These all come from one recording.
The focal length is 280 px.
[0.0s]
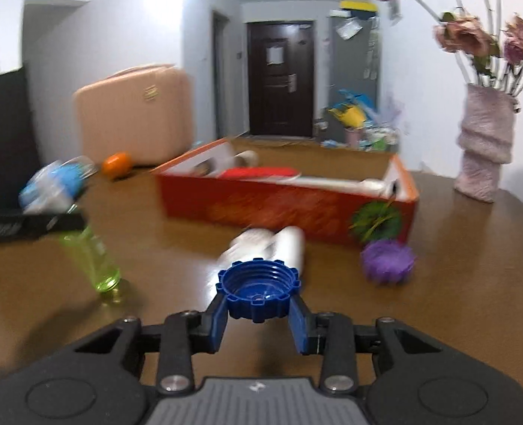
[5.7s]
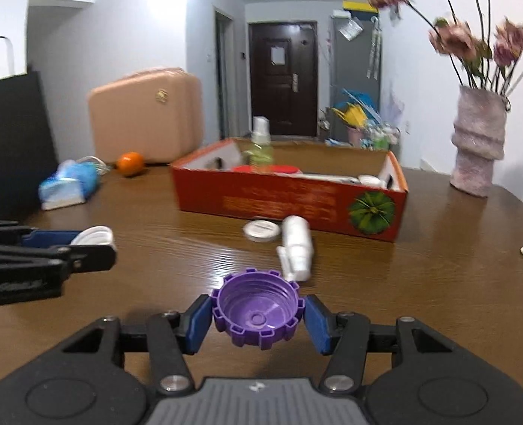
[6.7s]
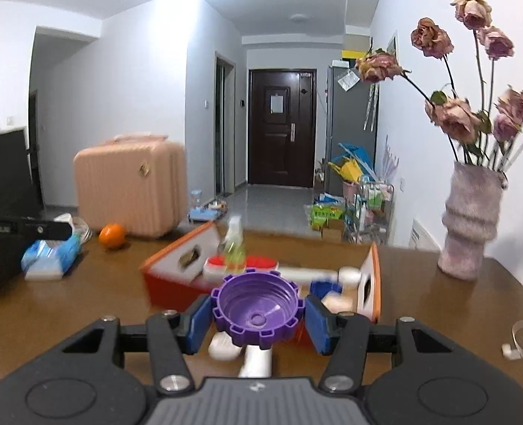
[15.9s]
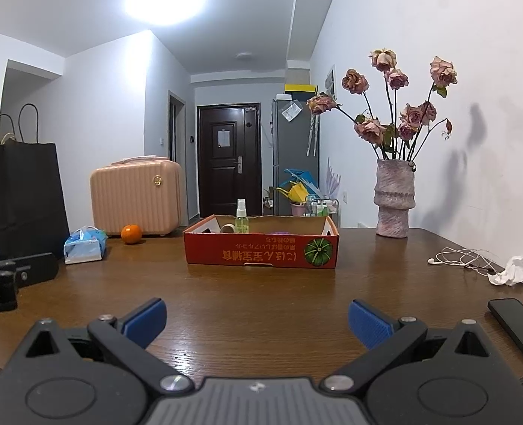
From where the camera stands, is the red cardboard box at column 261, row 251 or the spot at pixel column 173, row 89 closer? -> The red cardboard box at column 261, row 251
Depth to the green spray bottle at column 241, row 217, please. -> About 0.654 m
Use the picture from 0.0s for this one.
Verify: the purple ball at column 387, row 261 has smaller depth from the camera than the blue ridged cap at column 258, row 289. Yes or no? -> No
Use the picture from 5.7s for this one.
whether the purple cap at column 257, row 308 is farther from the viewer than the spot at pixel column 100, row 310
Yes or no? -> No
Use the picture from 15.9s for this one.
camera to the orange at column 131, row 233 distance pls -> About 0.750 m
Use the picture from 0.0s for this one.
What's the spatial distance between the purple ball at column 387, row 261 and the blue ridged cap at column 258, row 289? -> About 0.153 m
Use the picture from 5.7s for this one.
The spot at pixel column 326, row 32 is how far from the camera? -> About 3.892 m
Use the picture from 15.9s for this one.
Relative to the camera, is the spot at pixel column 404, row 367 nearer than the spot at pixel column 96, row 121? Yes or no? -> Yes
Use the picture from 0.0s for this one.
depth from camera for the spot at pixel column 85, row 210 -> About 0.426 m
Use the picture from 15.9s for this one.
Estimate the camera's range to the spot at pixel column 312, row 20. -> About 2.475 m
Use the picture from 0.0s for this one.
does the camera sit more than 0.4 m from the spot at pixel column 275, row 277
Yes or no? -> No
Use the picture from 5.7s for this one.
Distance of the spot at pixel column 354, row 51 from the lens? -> About 2.538 m
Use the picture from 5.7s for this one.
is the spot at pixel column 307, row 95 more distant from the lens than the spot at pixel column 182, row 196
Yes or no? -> Yes
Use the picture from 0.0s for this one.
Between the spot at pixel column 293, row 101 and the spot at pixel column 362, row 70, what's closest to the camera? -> The spot at pixel column 362, row 70
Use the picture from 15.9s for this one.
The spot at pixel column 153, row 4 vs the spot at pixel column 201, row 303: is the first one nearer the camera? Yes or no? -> No
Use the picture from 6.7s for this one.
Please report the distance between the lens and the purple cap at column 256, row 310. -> About 0.146 m
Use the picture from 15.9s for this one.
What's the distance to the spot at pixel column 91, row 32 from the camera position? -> About 2.339 m
